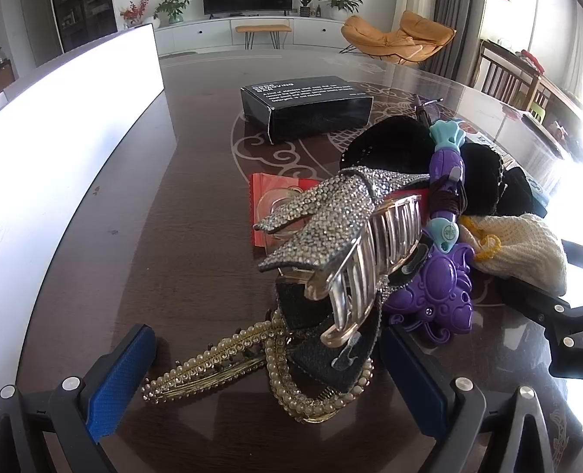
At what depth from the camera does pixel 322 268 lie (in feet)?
0.213

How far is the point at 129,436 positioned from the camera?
8.3cm

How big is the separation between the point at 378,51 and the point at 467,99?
1487 millimetres

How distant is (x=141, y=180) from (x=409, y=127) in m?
0.210

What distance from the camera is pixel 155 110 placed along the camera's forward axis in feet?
0.910

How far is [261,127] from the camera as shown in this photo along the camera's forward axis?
0.727 ft

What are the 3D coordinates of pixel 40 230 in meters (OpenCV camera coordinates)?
(-0.163, -0.007, 0.116)

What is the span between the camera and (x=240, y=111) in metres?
0.270

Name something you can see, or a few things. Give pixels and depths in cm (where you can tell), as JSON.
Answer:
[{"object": "pearl hair bands", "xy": [268, 366]}, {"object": "purple toy wand", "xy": [443, 253], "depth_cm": 12.2}, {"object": "table", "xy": [195, 193], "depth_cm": 18.6}]

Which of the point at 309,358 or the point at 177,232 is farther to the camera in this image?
the point at 177,232

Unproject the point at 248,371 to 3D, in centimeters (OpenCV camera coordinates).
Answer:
(-1.8, 5.9, 10.5)

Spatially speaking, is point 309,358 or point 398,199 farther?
point 398,199

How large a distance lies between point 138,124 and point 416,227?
11.91 inches

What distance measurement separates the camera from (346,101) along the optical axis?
215mm

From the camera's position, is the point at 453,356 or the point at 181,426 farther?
the point at 453,356

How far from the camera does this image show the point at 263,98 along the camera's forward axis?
0.654 ft

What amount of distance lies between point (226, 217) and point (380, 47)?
1967 millimetres

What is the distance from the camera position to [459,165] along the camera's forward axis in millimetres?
130
